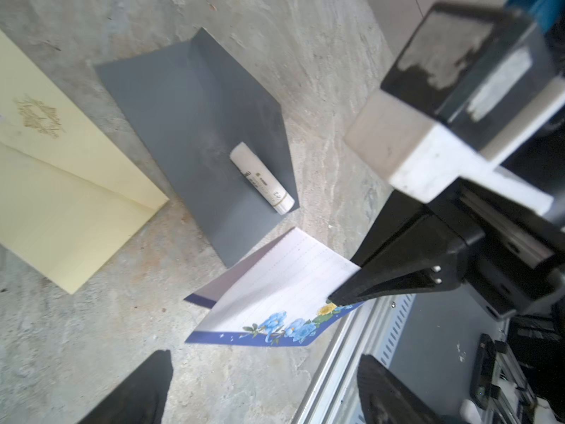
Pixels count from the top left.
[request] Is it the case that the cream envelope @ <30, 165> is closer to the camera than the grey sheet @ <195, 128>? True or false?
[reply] true
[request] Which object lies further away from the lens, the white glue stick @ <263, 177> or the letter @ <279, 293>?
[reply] the white glue stick
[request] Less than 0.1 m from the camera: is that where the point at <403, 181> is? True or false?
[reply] true
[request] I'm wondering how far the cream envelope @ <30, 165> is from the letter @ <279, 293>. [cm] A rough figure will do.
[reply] 22 cm
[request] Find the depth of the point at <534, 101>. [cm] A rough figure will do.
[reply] 7 cm
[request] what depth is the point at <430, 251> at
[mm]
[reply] 123 mm
